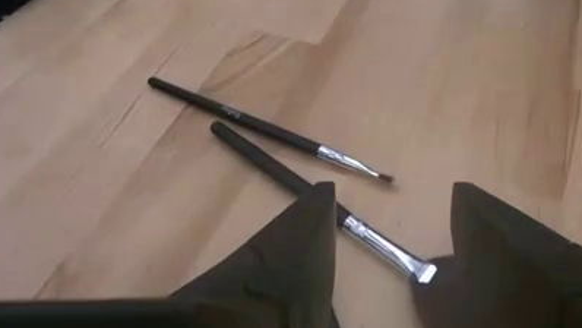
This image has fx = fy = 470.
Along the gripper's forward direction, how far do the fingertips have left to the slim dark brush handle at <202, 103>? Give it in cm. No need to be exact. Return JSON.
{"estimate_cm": 13}

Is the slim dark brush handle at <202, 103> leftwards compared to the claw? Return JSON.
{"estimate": true}

